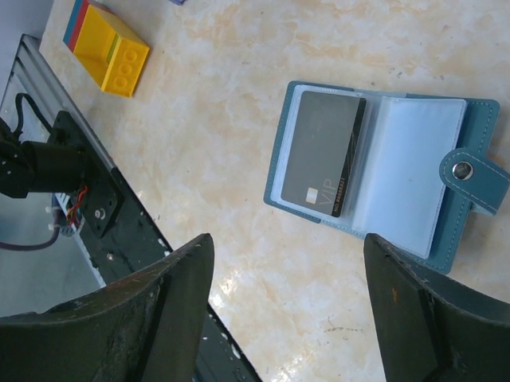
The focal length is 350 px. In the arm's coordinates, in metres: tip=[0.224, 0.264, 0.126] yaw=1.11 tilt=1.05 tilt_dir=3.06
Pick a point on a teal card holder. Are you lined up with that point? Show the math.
Teal card holder: pixel (475, 179)
Going straight down, the gripper lands at: (376, 231)
Offset right in the picture ≈ 0.068 m
Offset up in the picture ≈ 0.029 m
Picture right, in the arm's axes = (cos(yaw), sin(yaw)) = (cos(1.11), sin(1.11)) = (0.445, 0.896)
Picture up, in the arm's axes = (-sin(yaw), cos(yaw)) = (-0.896, 0.445)
Move = offset right × picture right + offset up × picture up = 0.068 × (0.445, 0.896) + 0.029 × (-0.896, 0.445) = (0.004, 0.074) m
Target = tip + move = (0.224, 0.264) + (0.004, 0.074) = (0.228, 0.338) m
Length of the move = √(0.004² + 0.074²) = 0.074 m
Lined up (within 0.02 m)? 0.074 ≥ 0.02, so no
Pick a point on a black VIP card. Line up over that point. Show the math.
Black VIP card: pixel (329, 117)
Going straight down, the gripper lands at: (376, 231)
Offset right in the picture ≈ -0.027 m
Offset up in the picture ≈ 0.082 m
Picture right, in the arm's axes = (cos(yaw), sin(yaw)) = (cos(1.11), sin(1.11)) = (0.445, 0.896)
Picture up, in the arm's axes = (-sin(yaw), cos(yaw)) = (-0.896, 0.445)
Move = offset right × picture right + offset up × picture up = -0.027 × (0.445, 0.896) + 0.082 × (-0.896, 0.445) = (-0.085, 0.012) m
Target = tip + move = (0.224, 0.264) + (-0.085, 0.012) = (0.139, 0.276) m
Length of the move = √((-0.085)² + 0.012²) = 0.086 m
Lined up before the move (within 0.02 m)? 0.086 ≥ 0.02, so no
